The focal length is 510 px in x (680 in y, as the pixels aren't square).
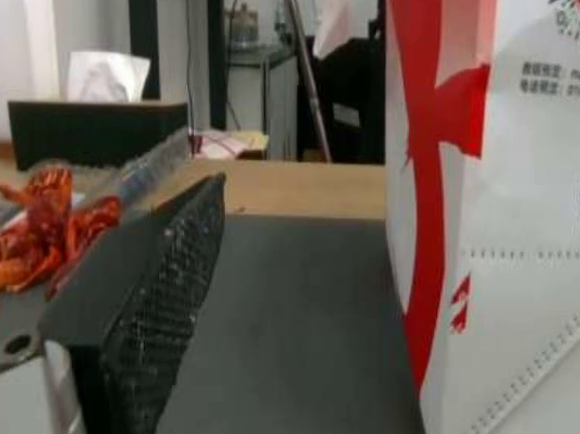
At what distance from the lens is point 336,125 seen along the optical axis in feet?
9.32

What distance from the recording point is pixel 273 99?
2121mm

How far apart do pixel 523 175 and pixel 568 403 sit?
0.307 ft

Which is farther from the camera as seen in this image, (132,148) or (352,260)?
(132,148)

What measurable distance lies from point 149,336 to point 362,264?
423 mm

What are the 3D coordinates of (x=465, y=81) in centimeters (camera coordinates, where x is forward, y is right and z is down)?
(22.0, 8.0, -4.6)

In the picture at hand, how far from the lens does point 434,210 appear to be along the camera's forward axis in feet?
0.87

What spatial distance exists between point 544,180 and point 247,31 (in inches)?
80.02

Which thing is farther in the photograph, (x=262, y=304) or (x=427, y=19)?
(x=262, y=304)

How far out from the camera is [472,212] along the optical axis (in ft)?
0.74

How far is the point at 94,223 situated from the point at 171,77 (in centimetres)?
83.0

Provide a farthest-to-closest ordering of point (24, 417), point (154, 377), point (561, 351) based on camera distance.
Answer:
point (561, 351) > point (154, 377) > point (24, 417)

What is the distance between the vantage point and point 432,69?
0.853 ft

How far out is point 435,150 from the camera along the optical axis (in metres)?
0.26

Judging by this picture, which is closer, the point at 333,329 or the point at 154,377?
the point at 154,377

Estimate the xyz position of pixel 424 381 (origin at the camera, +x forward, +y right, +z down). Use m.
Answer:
(0.281, 0.076, 0.069)

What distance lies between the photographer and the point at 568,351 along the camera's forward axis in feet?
0.78

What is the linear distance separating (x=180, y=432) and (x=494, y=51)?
9.43 inches

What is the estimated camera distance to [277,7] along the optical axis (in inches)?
111.16

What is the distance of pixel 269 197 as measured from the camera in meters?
0.70

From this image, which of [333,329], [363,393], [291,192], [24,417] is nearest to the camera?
[24,417]

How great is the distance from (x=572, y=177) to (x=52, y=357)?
0.22m

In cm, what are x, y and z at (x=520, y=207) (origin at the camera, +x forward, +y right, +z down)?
(22.4, 10.7, -0.3)
